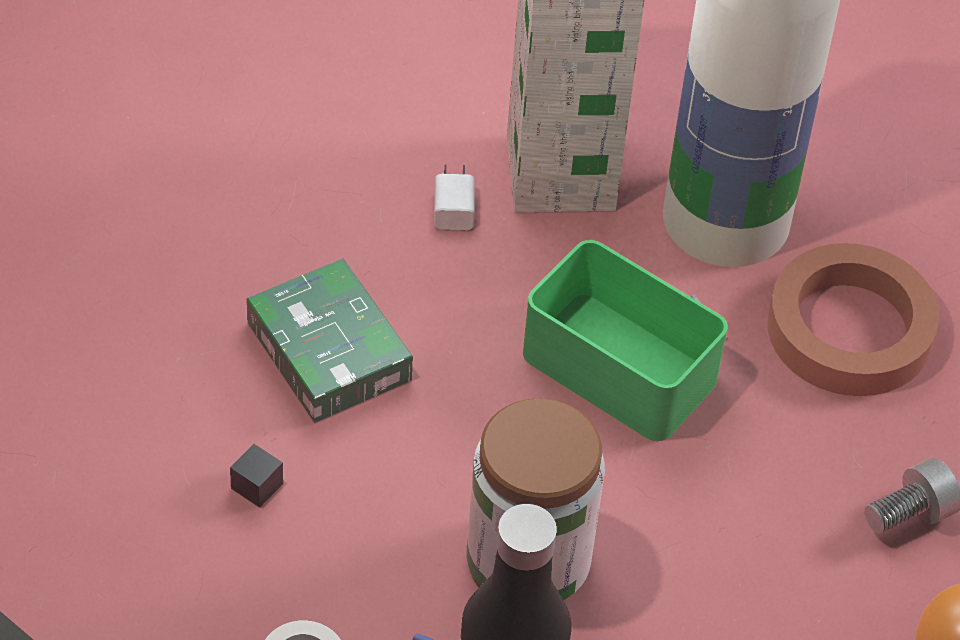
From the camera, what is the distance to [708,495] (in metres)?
1.649

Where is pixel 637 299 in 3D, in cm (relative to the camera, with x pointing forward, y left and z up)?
(171.0, -10.3, 1.3)

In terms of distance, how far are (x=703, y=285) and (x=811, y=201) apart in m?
0.111

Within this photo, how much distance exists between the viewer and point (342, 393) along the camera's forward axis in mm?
1661

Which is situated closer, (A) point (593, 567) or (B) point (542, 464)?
(B) point (542, 464)

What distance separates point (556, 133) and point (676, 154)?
81 mm

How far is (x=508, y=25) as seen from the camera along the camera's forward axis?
1899 millimetres

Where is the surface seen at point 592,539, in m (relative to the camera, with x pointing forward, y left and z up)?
(1.567, -0.068, -0.132)

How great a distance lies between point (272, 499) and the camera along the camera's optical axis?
5.351 ft

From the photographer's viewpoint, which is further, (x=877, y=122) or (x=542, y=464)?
(x=877, y=122)

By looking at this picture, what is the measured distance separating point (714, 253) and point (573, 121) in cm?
13.5

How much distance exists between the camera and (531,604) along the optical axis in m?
1.379

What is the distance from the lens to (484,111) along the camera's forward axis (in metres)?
1.845

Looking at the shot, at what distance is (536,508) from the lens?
1357mm

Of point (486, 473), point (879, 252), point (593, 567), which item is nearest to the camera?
point (486, 473)

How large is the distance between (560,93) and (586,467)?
298mm

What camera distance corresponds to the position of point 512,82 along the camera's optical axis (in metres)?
1.778
